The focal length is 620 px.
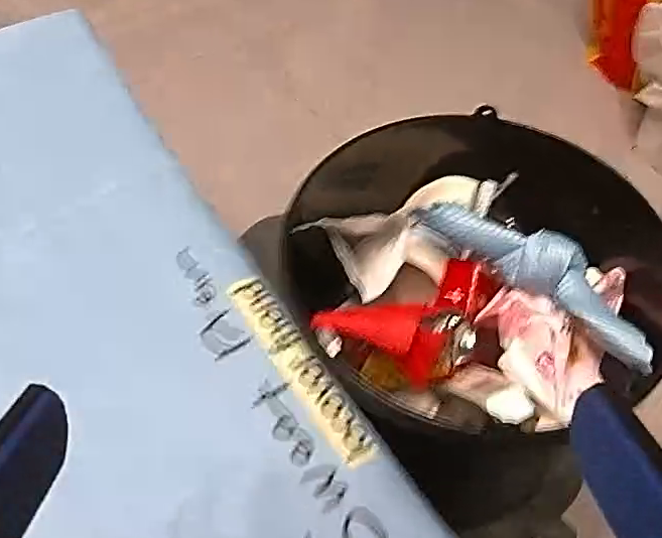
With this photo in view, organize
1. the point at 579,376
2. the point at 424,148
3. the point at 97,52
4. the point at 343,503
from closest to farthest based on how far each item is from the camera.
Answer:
the point at 343,503 → the point at 579,376 → the point at 424,148 → the point at 97,52

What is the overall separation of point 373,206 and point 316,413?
0.158 m

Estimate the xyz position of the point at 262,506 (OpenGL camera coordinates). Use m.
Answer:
(-0.027, -0.097, -0.240)

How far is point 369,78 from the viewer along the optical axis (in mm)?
1109

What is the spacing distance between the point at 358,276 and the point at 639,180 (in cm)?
84.6

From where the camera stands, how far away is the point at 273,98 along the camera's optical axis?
1065 mm

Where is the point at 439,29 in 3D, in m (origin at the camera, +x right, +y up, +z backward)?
(0.233, 0.502, -1.232)

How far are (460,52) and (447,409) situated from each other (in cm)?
104.3

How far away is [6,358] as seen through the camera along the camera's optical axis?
0.899 ft

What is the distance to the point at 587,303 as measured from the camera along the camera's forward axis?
0.985 feet

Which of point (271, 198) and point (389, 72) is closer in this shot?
point (271, 198)

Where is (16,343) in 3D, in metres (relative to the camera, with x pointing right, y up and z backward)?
(-0.155, -0.039, -0.280)

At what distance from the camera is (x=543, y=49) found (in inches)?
47.40

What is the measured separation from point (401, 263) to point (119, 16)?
1185 mm

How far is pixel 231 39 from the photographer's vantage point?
1.187m

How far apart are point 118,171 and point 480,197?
0.236 metres

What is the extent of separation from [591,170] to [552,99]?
814mm

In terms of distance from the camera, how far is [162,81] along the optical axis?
109.8cm

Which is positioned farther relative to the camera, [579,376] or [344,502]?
[579,376]

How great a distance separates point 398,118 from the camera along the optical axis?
104.1 cm

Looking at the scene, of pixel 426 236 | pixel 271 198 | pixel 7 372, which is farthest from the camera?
pixel 271 198

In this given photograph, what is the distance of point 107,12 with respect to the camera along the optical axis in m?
1.270

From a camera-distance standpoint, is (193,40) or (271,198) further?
(193,40)
